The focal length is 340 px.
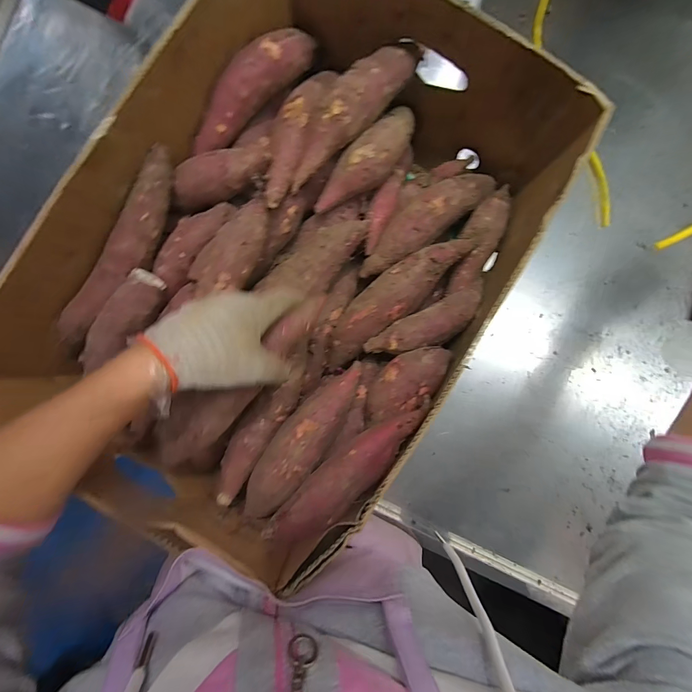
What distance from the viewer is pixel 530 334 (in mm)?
493

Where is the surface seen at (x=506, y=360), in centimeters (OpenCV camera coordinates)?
(23.4, 2.2, 49.7)

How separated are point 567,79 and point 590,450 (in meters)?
0.459

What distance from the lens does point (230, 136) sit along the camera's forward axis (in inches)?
15.14

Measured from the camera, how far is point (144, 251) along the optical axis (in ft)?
1.190

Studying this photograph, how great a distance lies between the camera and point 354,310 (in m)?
0.397

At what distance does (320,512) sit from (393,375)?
5.82 inches

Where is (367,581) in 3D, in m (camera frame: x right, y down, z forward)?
(0.016, 0.182, 0.262)

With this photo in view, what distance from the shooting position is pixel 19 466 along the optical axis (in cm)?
22.1

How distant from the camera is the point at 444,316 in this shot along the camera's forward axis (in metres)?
0.364

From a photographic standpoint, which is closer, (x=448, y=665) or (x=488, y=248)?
(x=448, y=665)

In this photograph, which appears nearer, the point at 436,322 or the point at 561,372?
the point at 436,322

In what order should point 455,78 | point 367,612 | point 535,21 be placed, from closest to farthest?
1. point 367,612
2. point 455,78
3. point 535,21

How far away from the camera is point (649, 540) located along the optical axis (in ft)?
0.880

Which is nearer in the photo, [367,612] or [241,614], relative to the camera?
[241,614]

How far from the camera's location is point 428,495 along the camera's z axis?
1.620 feet

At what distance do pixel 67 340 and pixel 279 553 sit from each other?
310 millimetres

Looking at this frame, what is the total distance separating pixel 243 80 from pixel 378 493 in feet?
1.399

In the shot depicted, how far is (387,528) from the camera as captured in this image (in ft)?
1.369

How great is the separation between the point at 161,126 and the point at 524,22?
51.2cm

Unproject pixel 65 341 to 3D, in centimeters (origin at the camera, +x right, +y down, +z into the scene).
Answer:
(-29.8, -0.5, 36.1)

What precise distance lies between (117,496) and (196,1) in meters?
0.430

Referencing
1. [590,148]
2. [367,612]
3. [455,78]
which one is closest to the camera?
[367,612]
